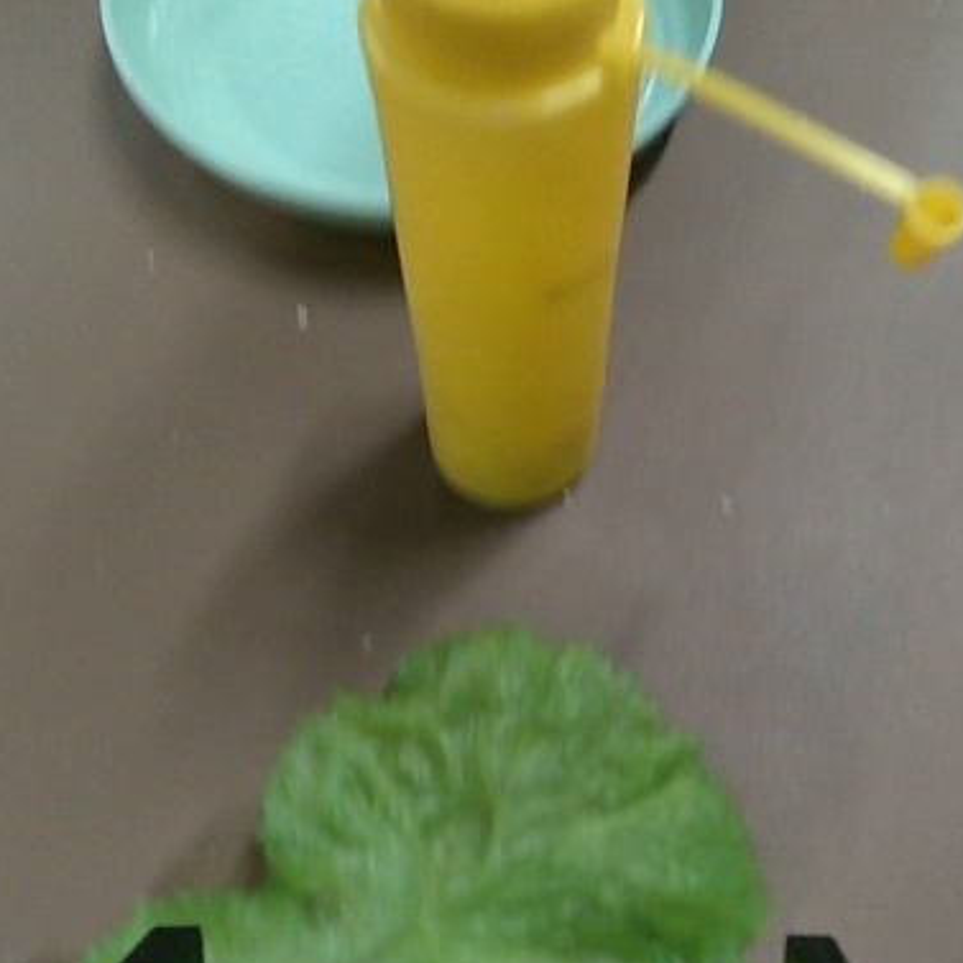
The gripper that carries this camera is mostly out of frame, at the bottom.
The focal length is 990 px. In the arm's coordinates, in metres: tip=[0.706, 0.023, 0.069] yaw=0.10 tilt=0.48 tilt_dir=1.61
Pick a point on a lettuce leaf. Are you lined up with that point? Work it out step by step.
Lettuce leaf: at (489, 900)
Going straight down, the gripper lands at: (510, 958)
Error right in the picture ~ -0.006 m
Error up in the picture ~ 0.014 m
Picture right, in the arm's axes = (cos(yaw), sin(yaw)) = (cos(0.10), sin(0.10)) = (0.995, 0.100)
Picture up, in the arm's axes = (-sin(yaw), cos(yaw)) = (-0.100, 0.995)
Move = error right * picture right + error up * picture up = -0.006 * (0.995, 0.100) + 0.014 * (-0.100, 0.995) = (-0.007, 0.013) m
Goal = tip + move = (0.706, 0.023) + (-0.007, 0.013) = (0.699, 0.036) m
Length of the move = sqrt((-0.007)**2 + 0.013**2) = 0.015 m
Lined up (within 0.02 m)? 0.015 < 0.02, so yes
